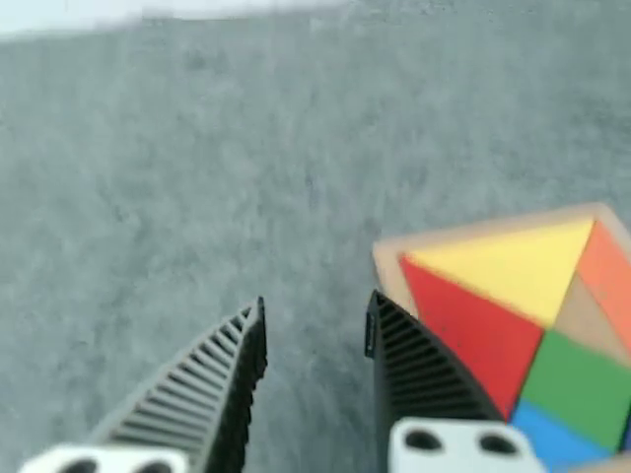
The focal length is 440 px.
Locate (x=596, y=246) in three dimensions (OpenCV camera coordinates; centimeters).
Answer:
(12.2, 0.3, 19.2)

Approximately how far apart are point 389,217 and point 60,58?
261 millimetres

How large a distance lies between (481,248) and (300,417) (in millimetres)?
106

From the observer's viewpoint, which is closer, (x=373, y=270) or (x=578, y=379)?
(x=578, y=379)

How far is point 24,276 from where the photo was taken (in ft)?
0.705

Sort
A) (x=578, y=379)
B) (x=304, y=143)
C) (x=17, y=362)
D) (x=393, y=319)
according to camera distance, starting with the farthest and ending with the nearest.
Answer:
1. (x=304, y=143)
2. (x=17, y=362)
3. (x=578, y=379)
4. (x=393, y=319)

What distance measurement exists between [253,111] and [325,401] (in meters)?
0.173

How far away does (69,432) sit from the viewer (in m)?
0.173

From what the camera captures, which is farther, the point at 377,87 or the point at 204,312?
the point at 377,87

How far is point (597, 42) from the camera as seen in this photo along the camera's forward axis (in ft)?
0.915

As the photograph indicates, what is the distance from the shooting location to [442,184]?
0.767ft

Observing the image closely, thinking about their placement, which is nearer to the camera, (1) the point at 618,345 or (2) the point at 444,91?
(1) the point at 618,345

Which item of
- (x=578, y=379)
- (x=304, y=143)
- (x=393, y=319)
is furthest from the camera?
(x=304, y=143)

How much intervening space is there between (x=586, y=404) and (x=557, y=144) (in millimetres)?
138

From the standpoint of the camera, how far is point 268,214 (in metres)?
0.229

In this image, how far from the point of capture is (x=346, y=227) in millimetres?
221

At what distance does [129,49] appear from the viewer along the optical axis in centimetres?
30.8

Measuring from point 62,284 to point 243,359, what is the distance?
15.2 centimetres

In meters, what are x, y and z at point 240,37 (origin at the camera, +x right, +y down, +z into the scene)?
(-0.051, -0.139, 0.308)

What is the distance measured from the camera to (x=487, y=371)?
168 millimetres

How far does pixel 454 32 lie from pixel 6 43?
32.4 cm

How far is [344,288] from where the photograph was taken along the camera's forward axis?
20.2cm

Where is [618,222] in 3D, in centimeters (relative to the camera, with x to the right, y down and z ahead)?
(13.4, -0.8, 19.6)
